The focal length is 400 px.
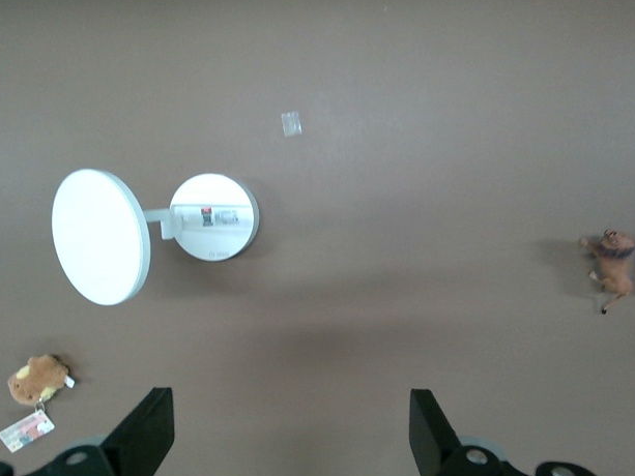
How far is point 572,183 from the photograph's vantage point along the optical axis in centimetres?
54.0

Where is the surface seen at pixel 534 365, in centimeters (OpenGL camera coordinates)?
(31.3, -18.5, -57.1)

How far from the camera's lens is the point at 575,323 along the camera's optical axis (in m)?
0.561

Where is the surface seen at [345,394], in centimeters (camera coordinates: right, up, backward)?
(4.2, -23.5, -59.5)

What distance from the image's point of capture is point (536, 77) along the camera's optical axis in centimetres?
52.7

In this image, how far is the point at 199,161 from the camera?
1.860 ft

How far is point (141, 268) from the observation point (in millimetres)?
326

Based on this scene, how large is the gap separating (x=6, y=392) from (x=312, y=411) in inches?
19.21

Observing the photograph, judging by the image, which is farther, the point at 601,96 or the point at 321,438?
the point at 321,438

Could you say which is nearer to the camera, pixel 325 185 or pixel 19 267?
pixel 325 185

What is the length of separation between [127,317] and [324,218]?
1.092 ft

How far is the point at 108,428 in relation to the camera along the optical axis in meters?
0.625

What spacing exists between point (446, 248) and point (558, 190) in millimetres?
168

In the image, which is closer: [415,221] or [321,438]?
[415,221]

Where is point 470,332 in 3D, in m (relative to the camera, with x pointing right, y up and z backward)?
(0.220, -0.136, -0.572)

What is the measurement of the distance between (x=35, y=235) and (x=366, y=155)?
0.501 meters

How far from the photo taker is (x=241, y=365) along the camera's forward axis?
600 mm

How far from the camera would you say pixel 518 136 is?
53.7 cm

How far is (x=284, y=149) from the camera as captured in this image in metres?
0.558

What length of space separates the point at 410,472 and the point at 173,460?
372 millimetres

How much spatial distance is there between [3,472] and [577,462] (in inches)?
28.61
